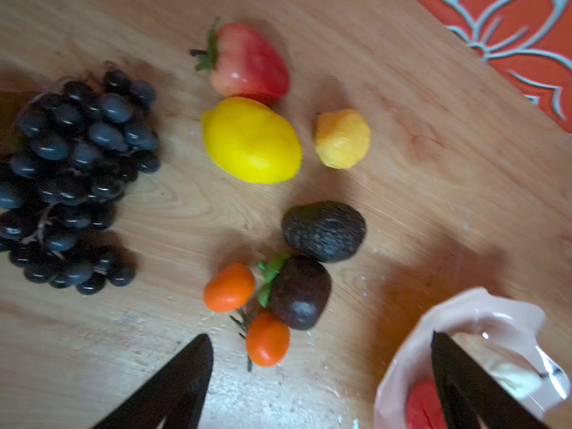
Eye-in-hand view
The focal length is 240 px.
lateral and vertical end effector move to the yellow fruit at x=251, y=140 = 52mm to the left, then 47mm up
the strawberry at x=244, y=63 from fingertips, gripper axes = 61mm to the left, then 97mm up, then 169mm forward
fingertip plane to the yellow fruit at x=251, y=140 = 132mm
